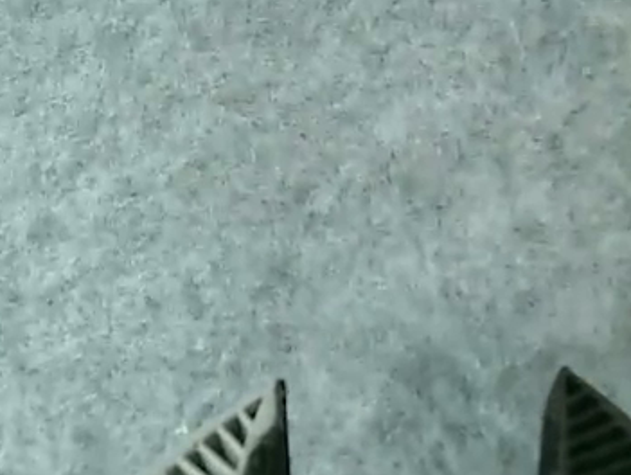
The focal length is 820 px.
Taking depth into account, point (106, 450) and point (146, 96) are 8.8cm apart.
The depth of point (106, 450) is 17.7cm.
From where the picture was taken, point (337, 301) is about 17.3cm away.
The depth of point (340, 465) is 16.0cm.
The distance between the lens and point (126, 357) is 18.4cm.
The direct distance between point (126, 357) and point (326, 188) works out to 5.8cm.
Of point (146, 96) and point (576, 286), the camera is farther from point (146, 96).
